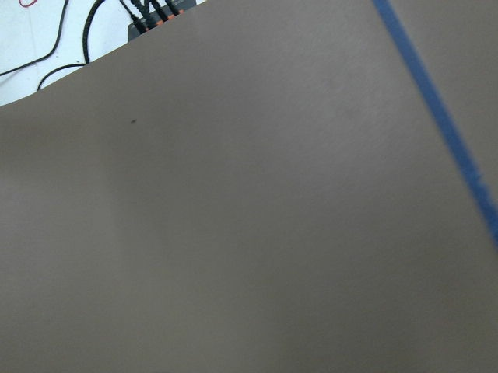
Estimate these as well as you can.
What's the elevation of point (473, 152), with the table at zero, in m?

0.000

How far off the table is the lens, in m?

0.249

